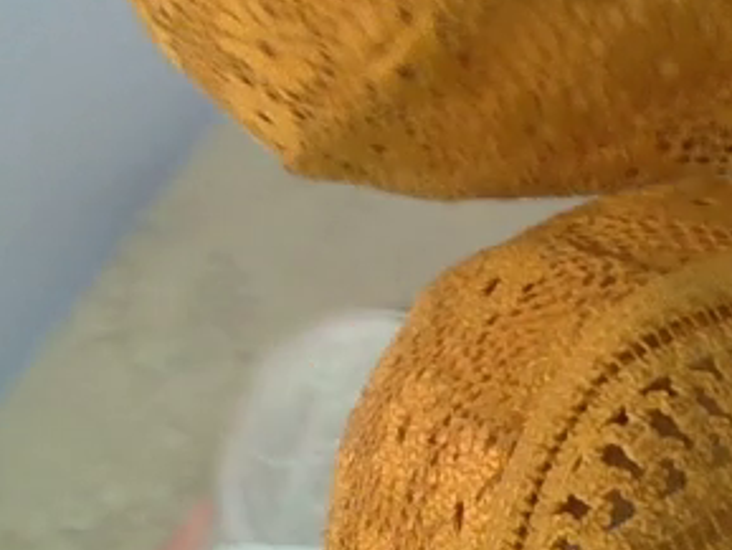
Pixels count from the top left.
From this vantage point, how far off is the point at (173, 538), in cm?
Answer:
62.1 cm.
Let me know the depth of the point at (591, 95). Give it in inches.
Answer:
5.1 in.
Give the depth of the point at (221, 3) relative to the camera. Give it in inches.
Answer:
5.7 in.
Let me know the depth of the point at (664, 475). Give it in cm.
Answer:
7.1 cm.
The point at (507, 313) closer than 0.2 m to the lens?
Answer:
Yes.
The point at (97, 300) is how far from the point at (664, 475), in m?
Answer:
0.842 m.
